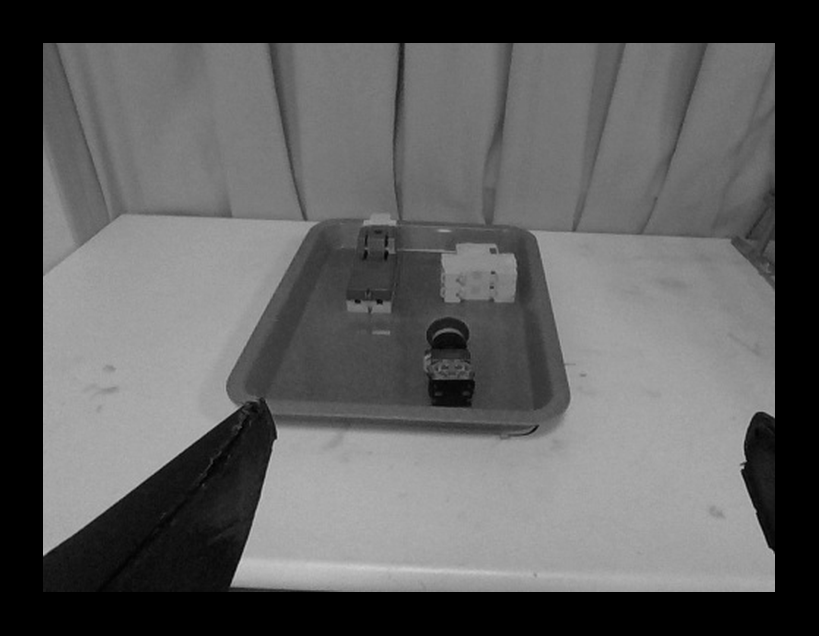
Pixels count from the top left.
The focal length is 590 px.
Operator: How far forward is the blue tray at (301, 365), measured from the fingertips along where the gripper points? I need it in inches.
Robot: Roughly 13 in.
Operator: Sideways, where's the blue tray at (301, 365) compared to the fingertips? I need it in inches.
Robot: It's 5 in left.
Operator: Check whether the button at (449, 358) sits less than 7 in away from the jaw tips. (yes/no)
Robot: no
